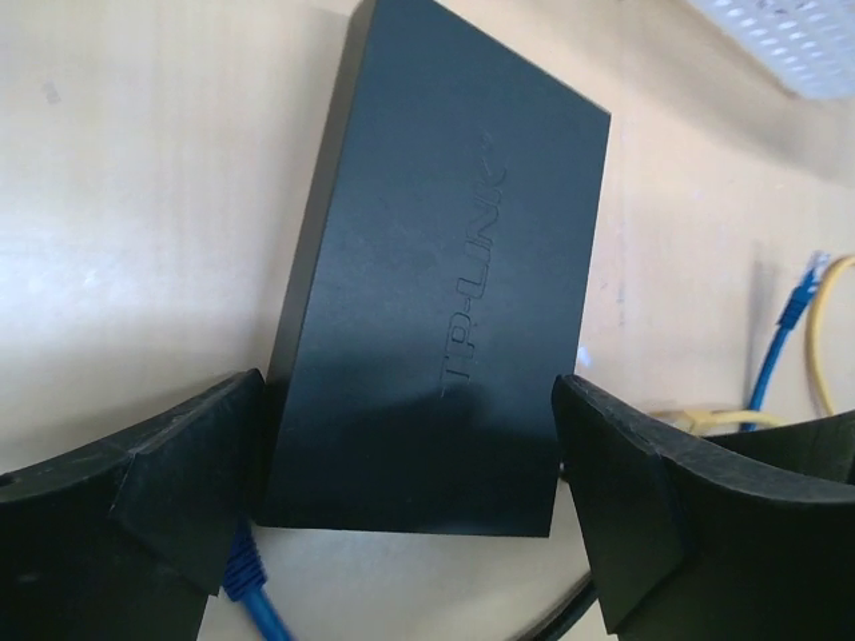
Would the horizontal pixel coordinate of the centre be smaller than that of the white basket at (803, 39)? yes
If you cut the picture in two and binned the half with the part of the white basket at (803, 39), which half, left or right, did you bin? right
